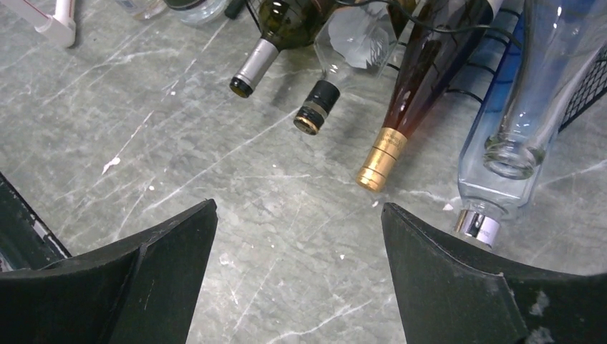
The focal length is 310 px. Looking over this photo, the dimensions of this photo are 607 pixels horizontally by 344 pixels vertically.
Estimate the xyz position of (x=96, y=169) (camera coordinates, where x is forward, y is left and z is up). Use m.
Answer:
(0.442, 0.305, 0.001)

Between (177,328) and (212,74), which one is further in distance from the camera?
(212,74)

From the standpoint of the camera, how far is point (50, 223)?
1.417 ft

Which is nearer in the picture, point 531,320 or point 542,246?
point 531,320

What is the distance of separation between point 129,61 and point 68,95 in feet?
0.384

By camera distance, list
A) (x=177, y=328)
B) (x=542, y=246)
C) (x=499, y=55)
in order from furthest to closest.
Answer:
(x=499, y=55) → (x=542, y=246) → (x=177, y=328)

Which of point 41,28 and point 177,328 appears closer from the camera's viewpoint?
point 177,328

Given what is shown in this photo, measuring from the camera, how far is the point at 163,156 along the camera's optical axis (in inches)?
16.66

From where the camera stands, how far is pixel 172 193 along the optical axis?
402 millimetres

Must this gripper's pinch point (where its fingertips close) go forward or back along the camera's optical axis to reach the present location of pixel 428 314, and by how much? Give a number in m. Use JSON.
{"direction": "back", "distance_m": 0.058}

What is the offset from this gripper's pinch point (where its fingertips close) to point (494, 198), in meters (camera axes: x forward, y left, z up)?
(0.101, -0.156, -0.004)

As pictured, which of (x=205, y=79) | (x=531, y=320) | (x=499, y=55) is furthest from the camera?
(x=205, y=79)

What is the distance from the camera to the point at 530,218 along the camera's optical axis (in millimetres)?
305

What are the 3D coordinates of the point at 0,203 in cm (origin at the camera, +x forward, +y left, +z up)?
(46.1, 46.3, -4.9)

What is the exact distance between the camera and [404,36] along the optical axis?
38.2 centimetres

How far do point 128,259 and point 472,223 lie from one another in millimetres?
256

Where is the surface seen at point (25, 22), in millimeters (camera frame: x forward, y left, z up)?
(584, 538, 280)

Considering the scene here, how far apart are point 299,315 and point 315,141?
0.196 m

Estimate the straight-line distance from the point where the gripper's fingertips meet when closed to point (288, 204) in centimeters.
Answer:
21.6

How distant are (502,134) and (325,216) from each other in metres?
0.202

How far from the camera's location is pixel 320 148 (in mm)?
376

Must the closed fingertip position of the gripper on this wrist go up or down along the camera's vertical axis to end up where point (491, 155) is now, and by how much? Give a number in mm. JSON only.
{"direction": "up", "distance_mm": 28}

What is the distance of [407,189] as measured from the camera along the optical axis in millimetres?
339

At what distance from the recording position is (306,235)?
1.142 feet

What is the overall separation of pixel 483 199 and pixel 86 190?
1.618ft

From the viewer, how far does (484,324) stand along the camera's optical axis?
0.063 meters

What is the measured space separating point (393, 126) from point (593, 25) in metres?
0.160
